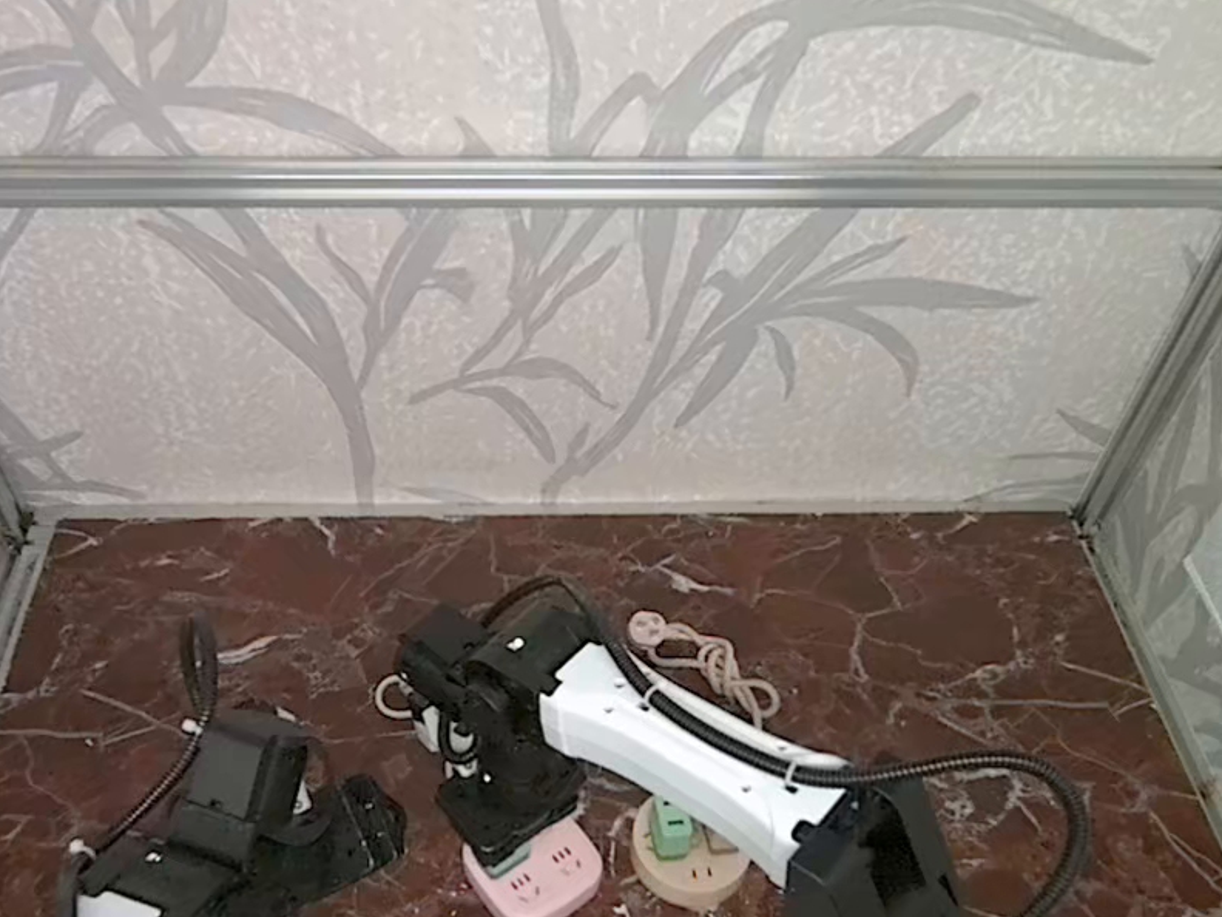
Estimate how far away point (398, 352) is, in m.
1.130
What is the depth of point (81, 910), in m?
0.576
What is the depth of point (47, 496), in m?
1.262
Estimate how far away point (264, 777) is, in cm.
67.4
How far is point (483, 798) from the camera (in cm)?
82.5
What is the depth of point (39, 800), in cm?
101.6
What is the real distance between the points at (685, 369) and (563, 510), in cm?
21.3
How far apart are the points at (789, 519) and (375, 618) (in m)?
0.472
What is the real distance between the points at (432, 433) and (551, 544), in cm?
17.3
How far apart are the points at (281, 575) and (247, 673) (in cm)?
13.7
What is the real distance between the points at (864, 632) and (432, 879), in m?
0.505
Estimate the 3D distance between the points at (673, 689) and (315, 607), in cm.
59.0
